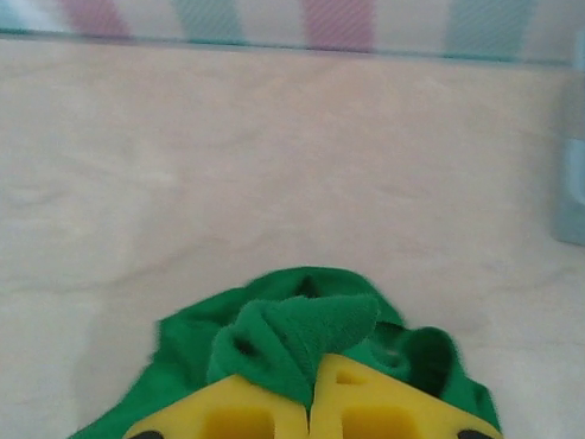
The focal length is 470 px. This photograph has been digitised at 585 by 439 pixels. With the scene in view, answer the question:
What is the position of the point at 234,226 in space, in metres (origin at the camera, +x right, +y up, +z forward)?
(-0.060, -0.006, 0.489)

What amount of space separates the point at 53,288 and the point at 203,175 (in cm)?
19.4

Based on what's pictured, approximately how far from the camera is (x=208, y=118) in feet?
1.846

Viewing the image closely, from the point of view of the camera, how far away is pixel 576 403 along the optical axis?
372 millimetres

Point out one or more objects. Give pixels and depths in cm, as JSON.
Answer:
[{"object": "t-shirt", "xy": [300, 333], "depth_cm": 8.1}]

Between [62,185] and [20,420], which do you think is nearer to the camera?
[20,420]

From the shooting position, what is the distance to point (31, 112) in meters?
0.609

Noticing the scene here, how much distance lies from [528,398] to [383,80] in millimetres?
368

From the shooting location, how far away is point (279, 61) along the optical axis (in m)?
0.591

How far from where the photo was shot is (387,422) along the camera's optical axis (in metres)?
0.072

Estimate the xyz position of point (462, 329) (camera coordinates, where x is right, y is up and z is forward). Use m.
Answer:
(0.150, -0.097, 0.411)

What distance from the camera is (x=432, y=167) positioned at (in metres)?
0.489

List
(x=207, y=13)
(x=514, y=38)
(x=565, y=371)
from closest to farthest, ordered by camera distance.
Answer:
(x=565, y=371), (x=514, y=38), (x=207, y=13)

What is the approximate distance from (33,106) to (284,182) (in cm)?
36.7

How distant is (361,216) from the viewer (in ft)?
1.558

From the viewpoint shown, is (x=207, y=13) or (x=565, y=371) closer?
(x=565, y=371)

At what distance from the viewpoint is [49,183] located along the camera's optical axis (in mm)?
550

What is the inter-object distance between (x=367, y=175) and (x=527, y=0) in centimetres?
25.7
